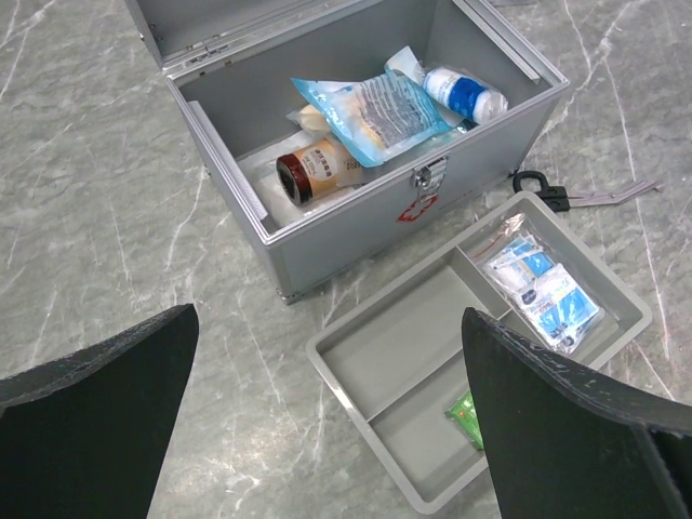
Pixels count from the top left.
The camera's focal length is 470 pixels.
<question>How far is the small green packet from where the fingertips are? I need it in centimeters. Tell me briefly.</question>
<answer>23 cm.</answer>
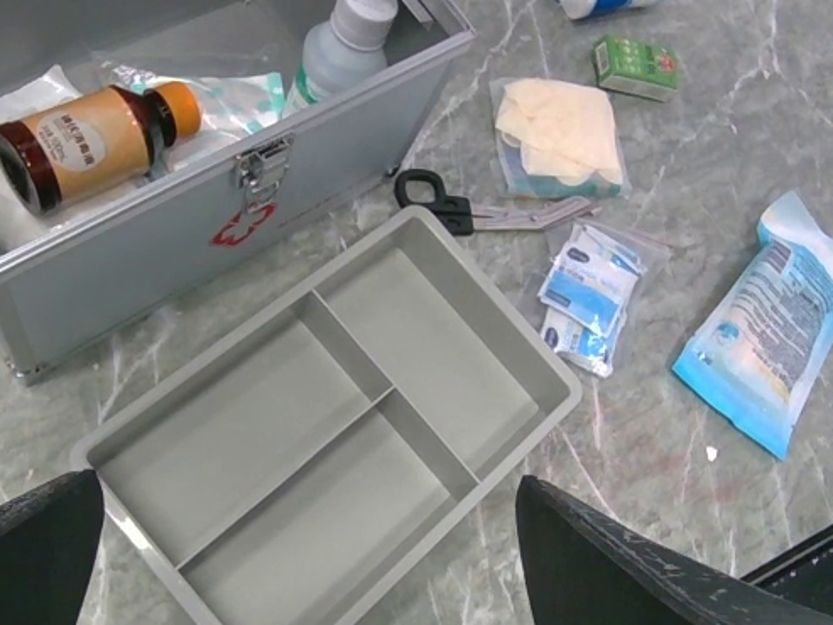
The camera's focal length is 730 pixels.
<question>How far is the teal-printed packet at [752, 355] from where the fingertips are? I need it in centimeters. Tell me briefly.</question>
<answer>43 cm.</answer>
